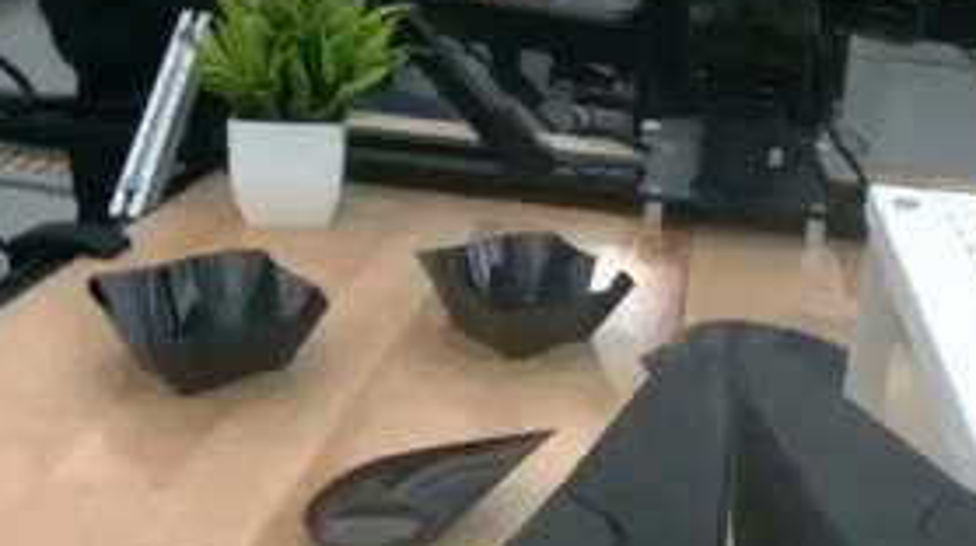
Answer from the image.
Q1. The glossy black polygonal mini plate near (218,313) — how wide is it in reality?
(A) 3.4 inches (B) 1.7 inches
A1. (A)

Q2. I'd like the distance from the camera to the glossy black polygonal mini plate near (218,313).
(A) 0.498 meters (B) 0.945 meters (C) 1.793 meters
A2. (A)

